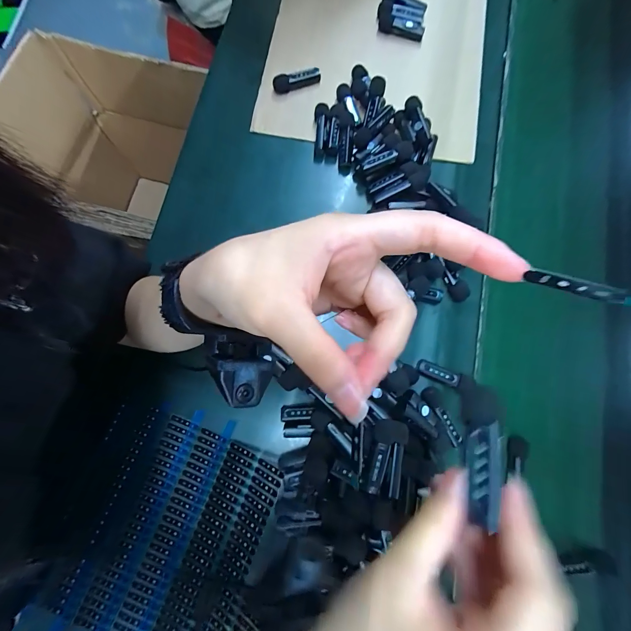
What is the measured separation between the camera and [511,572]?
108 millimetres

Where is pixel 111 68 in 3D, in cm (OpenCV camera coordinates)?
(-38.2, -46.3, 58.0)

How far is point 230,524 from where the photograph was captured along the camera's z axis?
12.03 inches

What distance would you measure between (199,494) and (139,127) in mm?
804

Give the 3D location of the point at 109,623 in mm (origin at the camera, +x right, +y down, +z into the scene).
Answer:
(-196, 293, 295)

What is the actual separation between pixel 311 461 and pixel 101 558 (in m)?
0.231

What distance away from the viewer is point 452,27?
60.9 cm

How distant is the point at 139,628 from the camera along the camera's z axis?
29.4cm

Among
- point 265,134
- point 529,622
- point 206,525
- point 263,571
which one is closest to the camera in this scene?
point 529,622

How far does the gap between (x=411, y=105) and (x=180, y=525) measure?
0.546 metres

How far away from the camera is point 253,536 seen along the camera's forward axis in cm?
29.2

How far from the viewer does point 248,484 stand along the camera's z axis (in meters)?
0.309

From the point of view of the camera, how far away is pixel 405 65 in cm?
72.8

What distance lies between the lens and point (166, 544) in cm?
31.0

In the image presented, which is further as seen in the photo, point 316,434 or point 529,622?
point 316,434

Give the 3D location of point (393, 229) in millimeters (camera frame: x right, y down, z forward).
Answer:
(30, -33, 119)

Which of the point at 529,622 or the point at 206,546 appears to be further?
the point at 206,546

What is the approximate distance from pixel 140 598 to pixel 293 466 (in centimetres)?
19.2

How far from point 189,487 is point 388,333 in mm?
304

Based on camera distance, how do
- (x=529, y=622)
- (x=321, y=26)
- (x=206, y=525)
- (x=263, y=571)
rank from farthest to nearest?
(x=321, y=26), (x=206, y=525), (x=263, y=571), (x=529, y=622)

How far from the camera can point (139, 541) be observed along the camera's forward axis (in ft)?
1.020

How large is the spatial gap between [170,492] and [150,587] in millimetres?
85

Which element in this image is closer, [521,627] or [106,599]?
[521,627]
